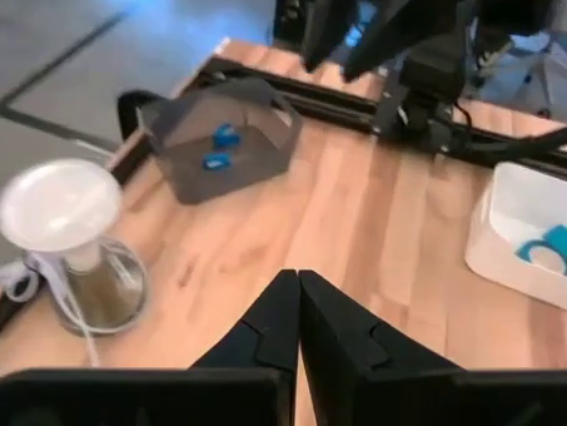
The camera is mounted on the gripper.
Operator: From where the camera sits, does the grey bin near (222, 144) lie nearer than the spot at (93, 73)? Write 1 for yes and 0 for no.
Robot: 1
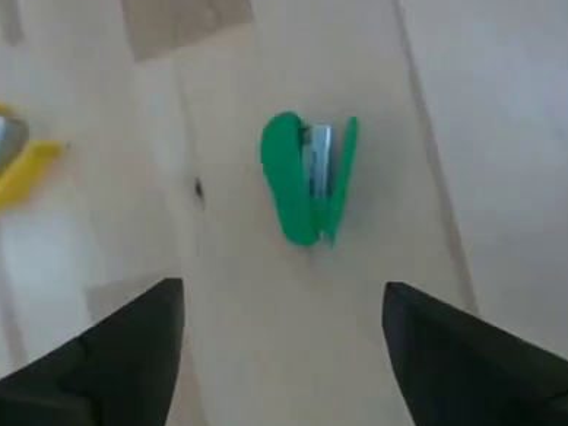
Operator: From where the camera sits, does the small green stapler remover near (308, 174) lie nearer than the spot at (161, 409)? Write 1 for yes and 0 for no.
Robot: 0
